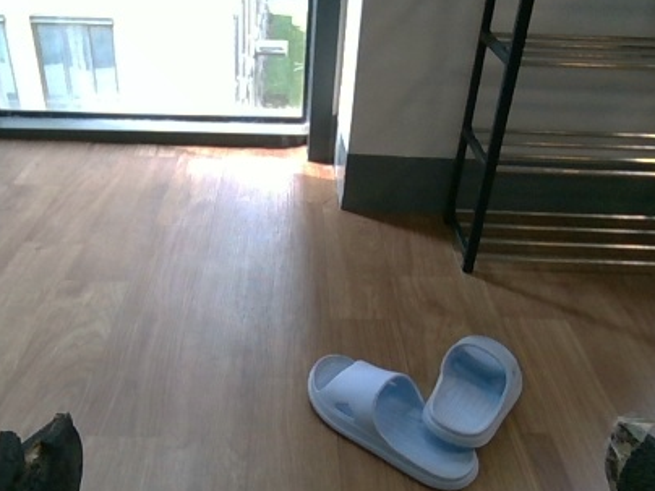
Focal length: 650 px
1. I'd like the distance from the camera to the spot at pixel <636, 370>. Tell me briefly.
0.89 meters or so.
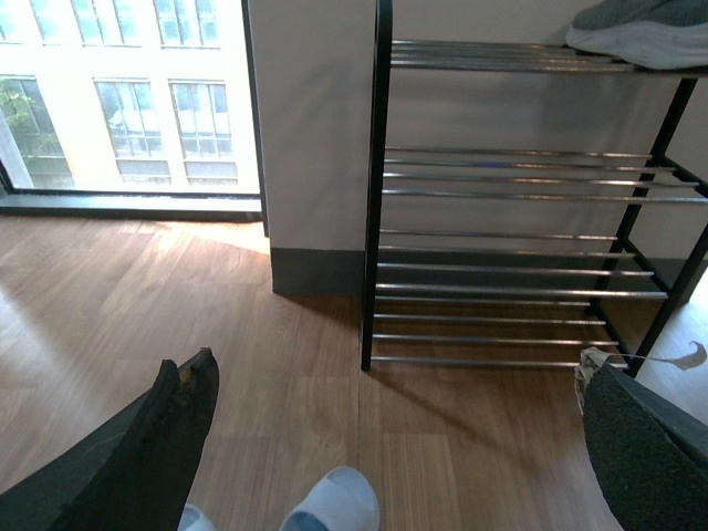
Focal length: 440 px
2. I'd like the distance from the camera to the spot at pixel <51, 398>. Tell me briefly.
0.71 meters or so.
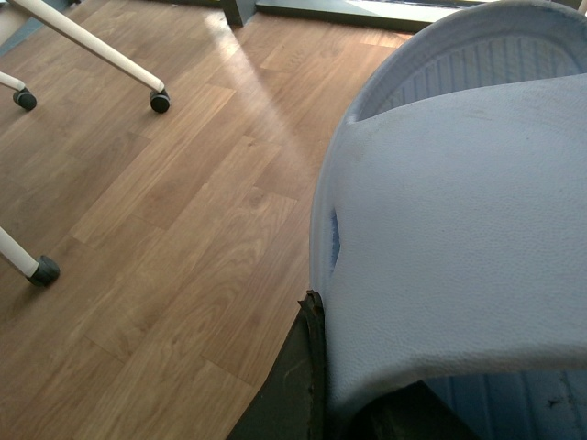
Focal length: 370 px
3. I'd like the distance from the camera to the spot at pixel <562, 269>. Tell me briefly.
0.06 meters or so.
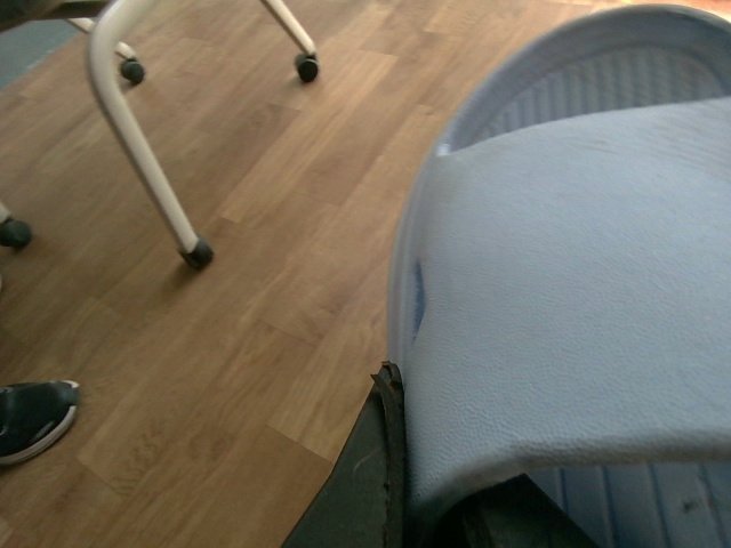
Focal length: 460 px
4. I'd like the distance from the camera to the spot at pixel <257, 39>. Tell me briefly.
1.12 meters or so.
